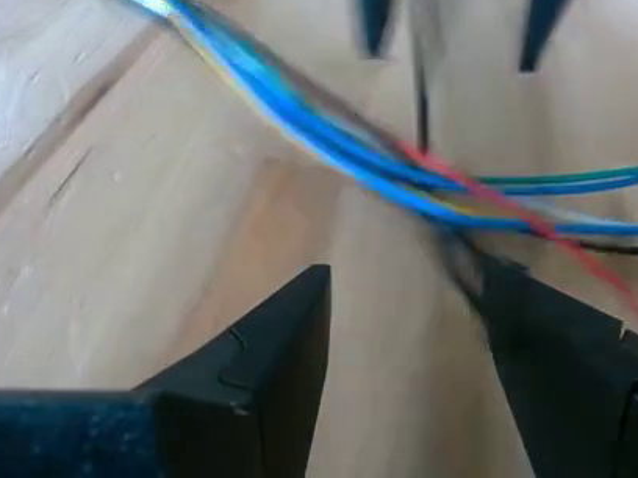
**Question:** Is 7cm more than the distance from the fingertips to the thin dark ziptie at pixel (x=421, y=88)?
**Answer:** no

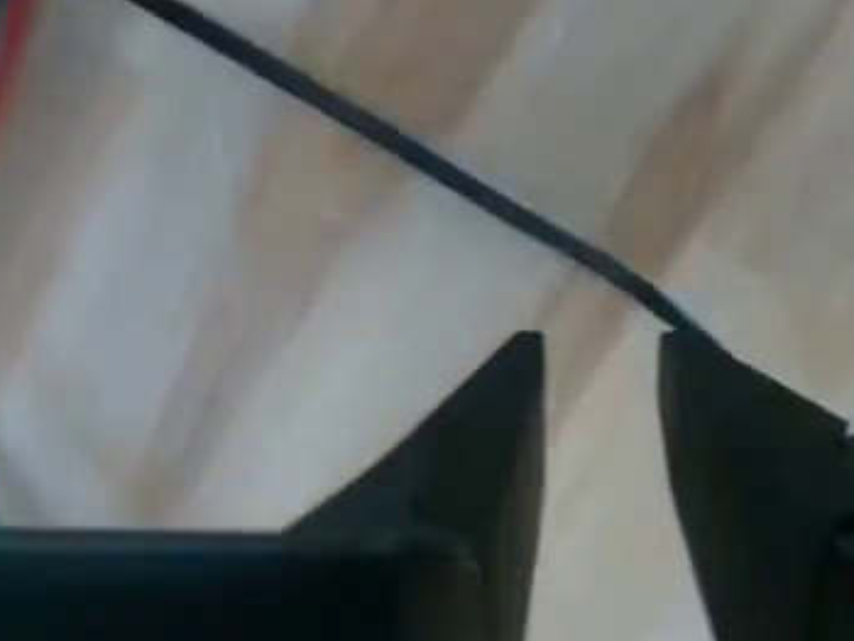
**Question:** Is 3cm more than the distance from the fingertips to the ziptie at pixel (x=346, y=123)?
**Answer:** no

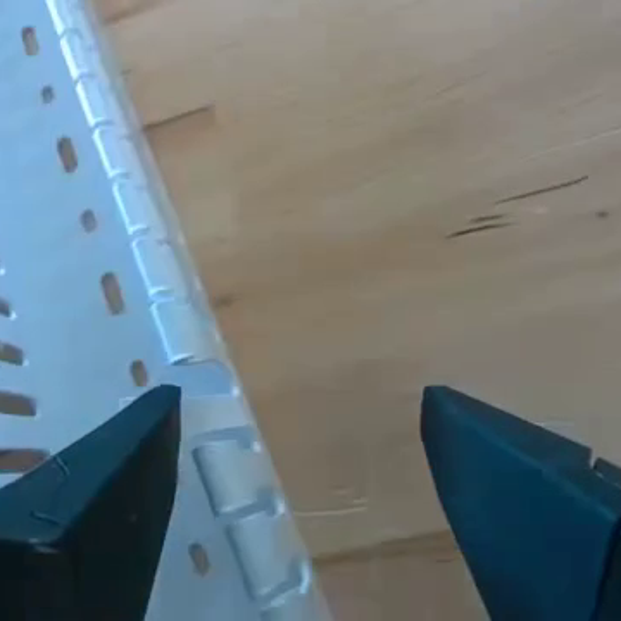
**Question:** Is 4cm more than the distance from the fingertips to the white duct at pixel (x=62, y=259)?
**Answer:** no

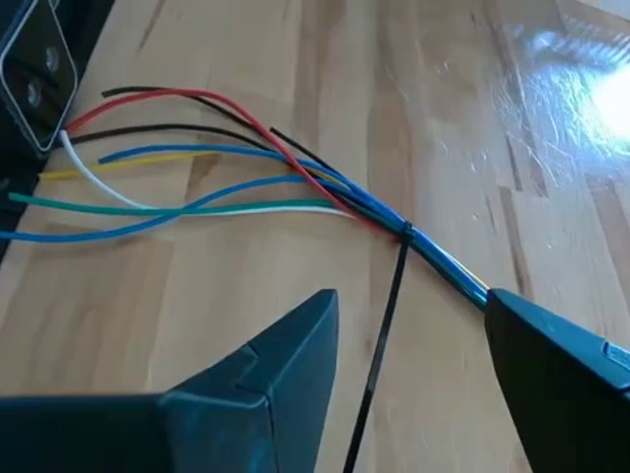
**Question:** Is 6cm more than the distance from the fingertips to the ziptie at pixel (x=383, y=322)?
**Answer:** no

